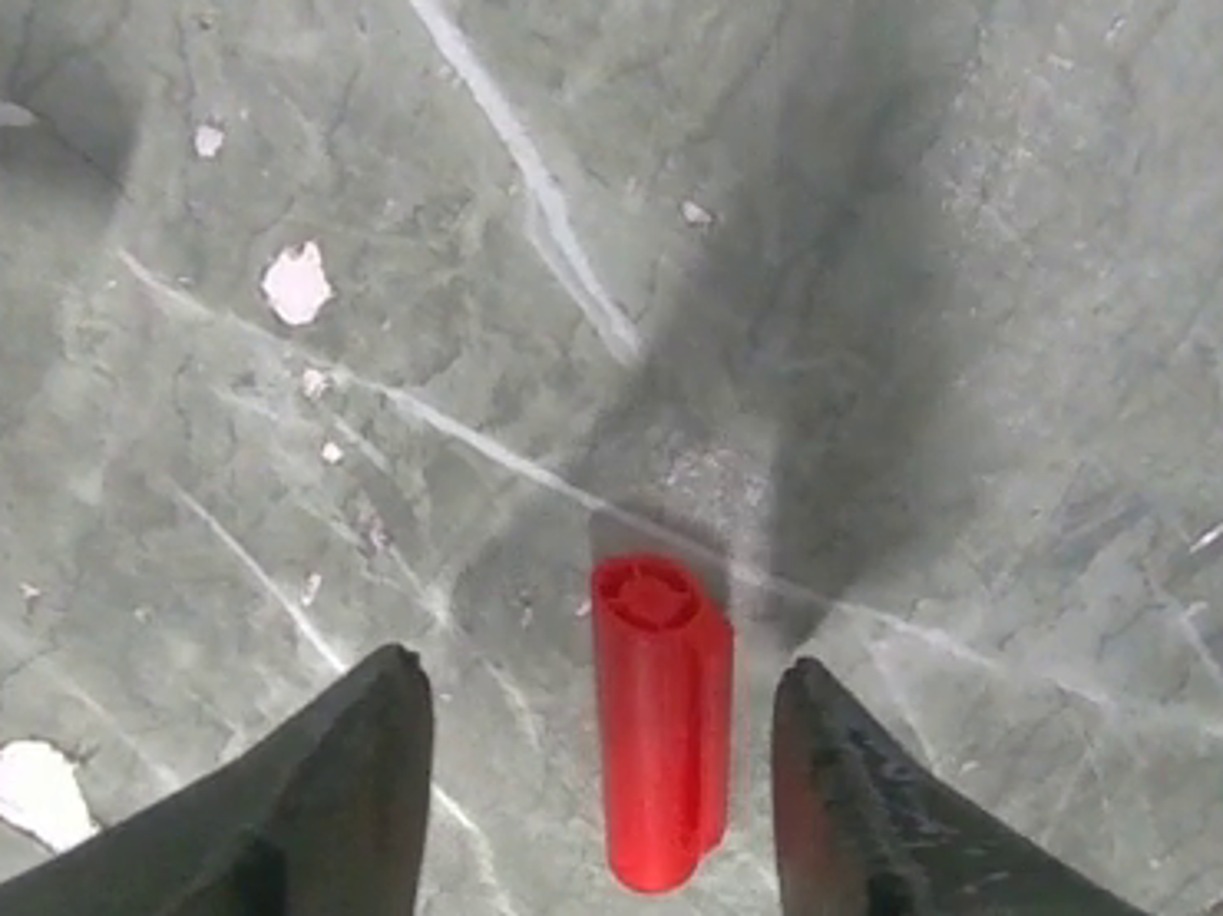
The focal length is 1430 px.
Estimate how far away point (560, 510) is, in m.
0.15
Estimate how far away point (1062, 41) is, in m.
0.12
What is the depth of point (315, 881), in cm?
9.1
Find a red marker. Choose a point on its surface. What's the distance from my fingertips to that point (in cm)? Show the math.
Where the fingertips would meet: pixel (602, 670), depth: about 14.9 cm
Red marker: pixel (659, 623), depth: about 14.8 cm
Ahead = object depth - fingertip depth = 14.8 - 14.9 = -0.1 cm
Right of the fingertips: about 0.6 cm
Down from the fingertips: about -0.5 cm
Distance = sqrt(ahead^2 + right^2 + down^2) = sqrt((-0.1)^2 + 0.6^2 + (-0.5)^2) = 0.8 cm
